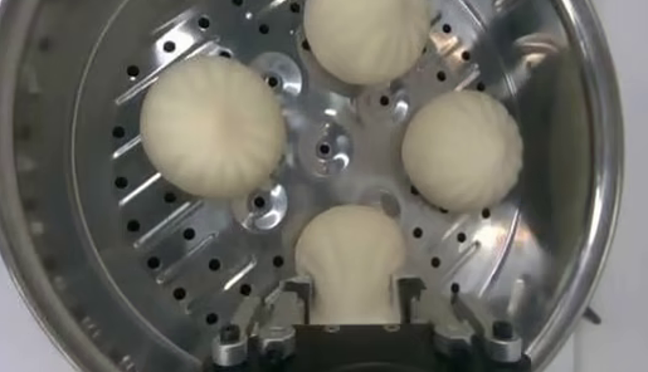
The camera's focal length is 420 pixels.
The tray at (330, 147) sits 25 cm from the camera.
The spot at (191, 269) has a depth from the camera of 24 cm.
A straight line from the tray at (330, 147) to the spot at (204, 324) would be 13 cm long.
